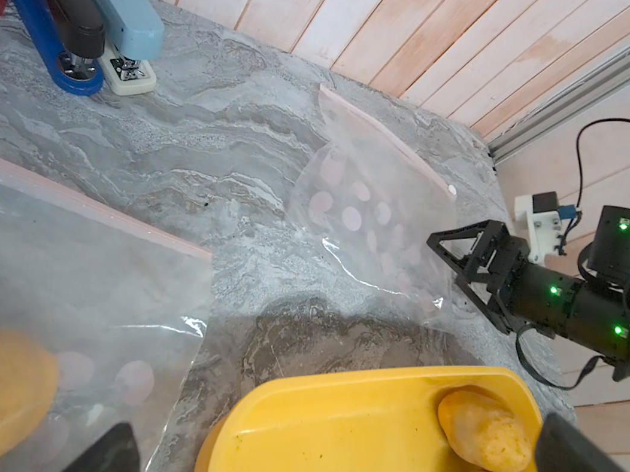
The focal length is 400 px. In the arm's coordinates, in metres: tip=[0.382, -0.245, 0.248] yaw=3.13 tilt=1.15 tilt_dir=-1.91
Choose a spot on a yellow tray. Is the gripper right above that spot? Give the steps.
Yellow tray: pixel (329, 468)
Spot straight below the gripper: (125, 465)
Offset right in the picture ≈ 0.153 m
Offset up in the picture ≈ 0.000 m
Picture right, in the arm's axes = (cos(yaw), sin(yaw)) = (cos(3.13), sin(3.13)) = (-1.000, 0.012)
Picture up, in the arm's axes = (-sin(yaw), cos(yaw)) = (-0.012, -1.000)
Move = offset right * picture right + offset up * picture up = 0.153 * (-1.000, 0.012) + 0.000 * (-0.012, -1.000) = (-0.153, 0.002) m
New position = tip + move = (0.382, -0.245) + (-0.153, 0.002) = (0.229, -0.243) m
Distance to move = sqrt((-0.153)^2 + 0.002^2) = 0.153 m
Lined up (within 0.02 m)? 0.153 >= 0.02, so no
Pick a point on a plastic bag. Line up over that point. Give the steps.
Plastic bag: pixel (42, 304)
Spot straight below the gripper: (125, 465)
Offset right in the picture ≈ -0.072 m
Offset up in the picture ≈ 0.082 m
Picture right, in the arm's axes = (cos(yaw), sin(yaw)) = (cos(3.13), sin(3.13)) = (-1.000, 0.012)
Picture up, in the arm's axes = (-sin(yaw), cos(yaw)) = (-0.012, -1.000)
Move = offset right * picture right + offset up * picture up = -0.072 * (-1.000, 0.012) + 0.082 * (-0.012, -1.000) = (0.071, -0.083) m
New position = tip + move = (0.382, -0.245) + (0.071, -0.083) = (0.453, -0.328) m
Distance to move = sqrt(0.071^2 + (-0.083)^2) = 0.109 m
Already lined up (within 0.02 m)? 0.109 >= 0.02, so no
